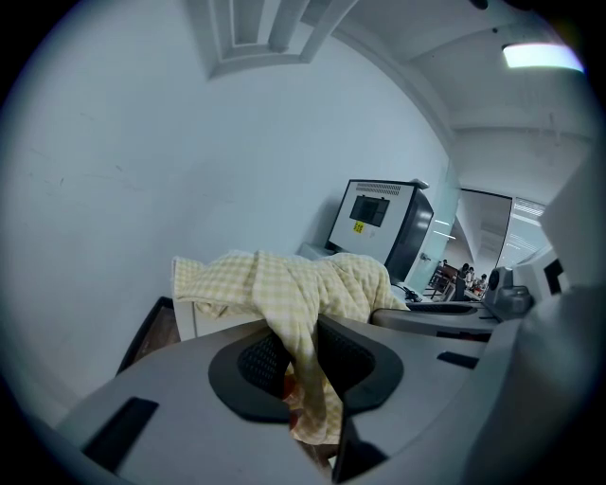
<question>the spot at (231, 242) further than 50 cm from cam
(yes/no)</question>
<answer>yes</answer>
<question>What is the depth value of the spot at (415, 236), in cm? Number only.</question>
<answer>59.8</answer>
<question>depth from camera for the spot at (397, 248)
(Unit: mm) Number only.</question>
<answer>538</answer>
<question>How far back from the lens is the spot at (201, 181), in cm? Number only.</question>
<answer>66.1</answer>
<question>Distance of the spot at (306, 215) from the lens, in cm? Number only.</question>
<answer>91.9</answer>
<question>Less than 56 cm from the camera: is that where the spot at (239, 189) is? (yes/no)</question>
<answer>no</answer>
